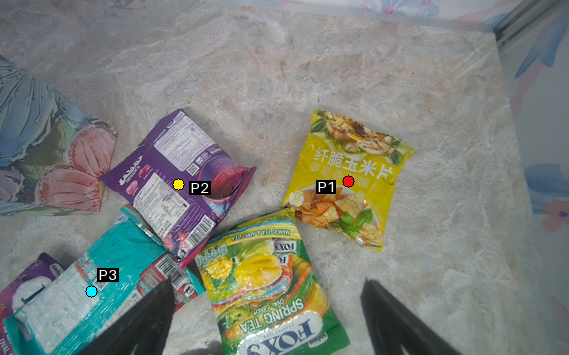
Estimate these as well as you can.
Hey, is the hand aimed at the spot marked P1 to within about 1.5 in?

No.

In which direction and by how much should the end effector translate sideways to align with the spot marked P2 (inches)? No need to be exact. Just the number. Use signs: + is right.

-4

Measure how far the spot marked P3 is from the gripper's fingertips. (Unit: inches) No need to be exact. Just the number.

9

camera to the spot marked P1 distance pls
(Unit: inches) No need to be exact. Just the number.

9

